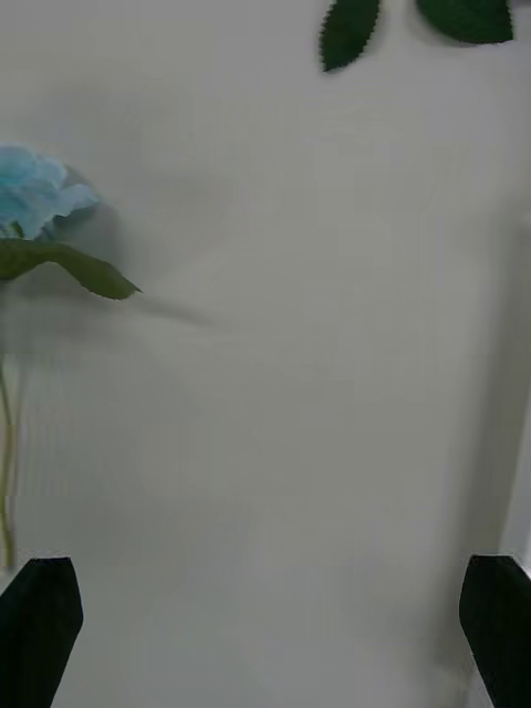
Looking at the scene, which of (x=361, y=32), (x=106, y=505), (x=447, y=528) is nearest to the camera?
(x=361, y=32)

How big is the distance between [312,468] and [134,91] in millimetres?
269

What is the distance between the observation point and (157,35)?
269 millimetres

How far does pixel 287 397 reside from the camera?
281 mm

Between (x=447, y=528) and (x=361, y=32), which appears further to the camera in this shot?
(x=447, y=528)

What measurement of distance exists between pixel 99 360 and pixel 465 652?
311mm

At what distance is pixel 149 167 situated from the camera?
0.919 ft

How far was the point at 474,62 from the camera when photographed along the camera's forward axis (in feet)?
0.784

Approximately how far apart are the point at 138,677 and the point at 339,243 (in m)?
0.350

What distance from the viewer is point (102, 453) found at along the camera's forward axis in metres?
0.311

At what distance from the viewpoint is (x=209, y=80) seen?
26.6 cm

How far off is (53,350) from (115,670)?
0.251 meters

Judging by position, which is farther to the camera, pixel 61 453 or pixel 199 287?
pixel 61 453

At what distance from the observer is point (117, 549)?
318mm

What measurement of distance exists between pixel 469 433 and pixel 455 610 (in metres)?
0.118

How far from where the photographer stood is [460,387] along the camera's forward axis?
0.261 meters

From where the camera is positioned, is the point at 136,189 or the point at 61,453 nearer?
the point at 136,189

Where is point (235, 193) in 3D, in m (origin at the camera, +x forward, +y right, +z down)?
(0.272, -0.016, -0.102)

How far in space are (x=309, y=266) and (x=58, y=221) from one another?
175mm

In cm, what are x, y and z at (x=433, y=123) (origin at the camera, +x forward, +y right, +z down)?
(24.6, 9.9, -13.3)

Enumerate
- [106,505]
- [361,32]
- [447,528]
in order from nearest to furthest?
[361,32] < [447,528] < [106,505]

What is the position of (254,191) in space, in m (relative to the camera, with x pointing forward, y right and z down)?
(0.269, -0.003, -0.102)

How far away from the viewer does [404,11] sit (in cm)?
24.1
